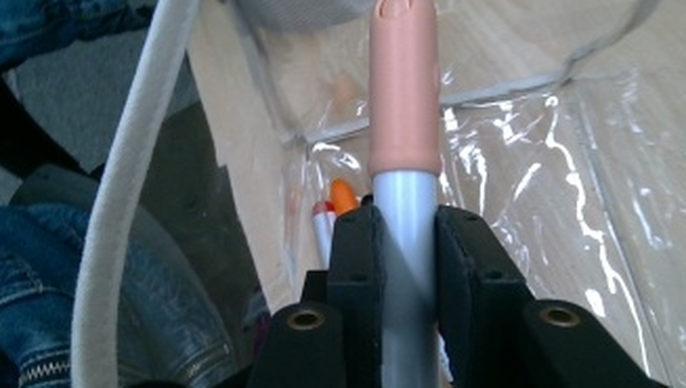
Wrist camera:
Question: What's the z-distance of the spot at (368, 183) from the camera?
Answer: Around 12.4 inches.

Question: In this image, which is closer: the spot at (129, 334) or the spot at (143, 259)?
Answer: Should be the spot at (129, 334).

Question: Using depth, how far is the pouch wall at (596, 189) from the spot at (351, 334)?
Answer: ~10.9 inches

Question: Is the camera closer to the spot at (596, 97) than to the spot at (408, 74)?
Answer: No.

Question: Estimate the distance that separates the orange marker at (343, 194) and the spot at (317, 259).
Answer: It's about 1.8 inches.

